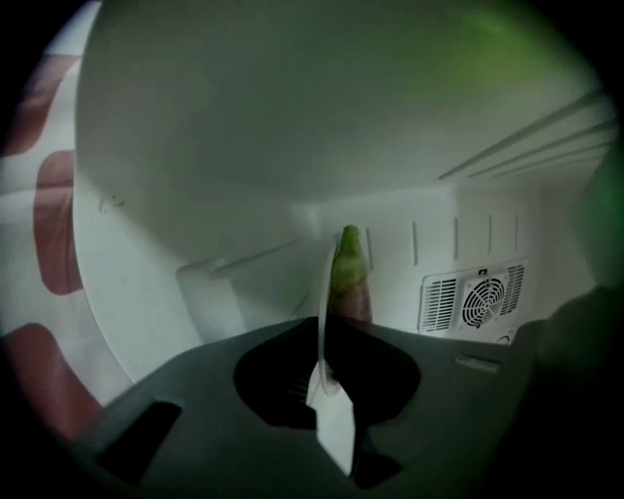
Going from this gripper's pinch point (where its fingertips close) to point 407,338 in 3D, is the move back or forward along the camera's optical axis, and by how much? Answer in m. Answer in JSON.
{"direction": "back", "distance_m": 0.049}

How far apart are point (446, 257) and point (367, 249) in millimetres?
117

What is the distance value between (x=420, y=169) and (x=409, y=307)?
193mm

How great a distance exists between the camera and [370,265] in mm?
204

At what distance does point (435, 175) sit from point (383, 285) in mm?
159

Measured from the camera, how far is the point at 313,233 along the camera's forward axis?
8.38 inches

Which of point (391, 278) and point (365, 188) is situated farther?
point (391, 278)

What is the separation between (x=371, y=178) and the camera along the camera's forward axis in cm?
13.6

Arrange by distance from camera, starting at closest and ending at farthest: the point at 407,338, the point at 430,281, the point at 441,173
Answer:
the point at 407,338
the point at 441,173
the point at 430,281

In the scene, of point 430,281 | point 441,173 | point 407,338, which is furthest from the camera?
point 430,281

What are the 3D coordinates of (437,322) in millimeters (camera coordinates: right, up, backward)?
(200, -121, -185)

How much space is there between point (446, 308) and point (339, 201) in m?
0.24

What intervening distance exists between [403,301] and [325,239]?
153mm

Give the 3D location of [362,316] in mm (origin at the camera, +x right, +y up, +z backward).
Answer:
(35, -51, -102)

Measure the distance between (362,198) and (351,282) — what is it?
0.429ft

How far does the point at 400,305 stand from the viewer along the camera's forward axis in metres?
0.20

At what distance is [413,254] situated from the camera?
182 millimetres

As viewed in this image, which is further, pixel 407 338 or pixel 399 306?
pixel 399 306

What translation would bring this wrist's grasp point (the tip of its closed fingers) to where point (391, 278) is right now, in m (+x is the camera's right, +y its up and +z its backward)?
(0.103, 0.010, -0.088)

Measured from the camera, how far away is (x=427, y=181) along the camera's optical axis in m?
0.15

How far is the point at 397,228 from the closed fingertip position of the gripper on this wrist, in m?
0.15

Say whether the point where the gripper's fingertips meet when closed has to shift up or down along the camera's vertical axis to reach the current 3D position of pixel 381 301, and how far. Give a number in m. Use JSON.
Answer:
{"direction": "down", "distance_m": 0.029}

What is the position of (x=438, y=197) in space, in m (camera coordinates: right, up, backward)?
(0.163, 0.068, -0.156)

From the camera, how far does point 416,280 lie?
18.7cm

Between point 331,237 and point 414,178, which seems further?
point 331,237

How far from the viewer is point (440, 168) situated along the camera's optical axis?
10.5cm

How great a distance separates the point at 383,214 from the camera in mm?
184
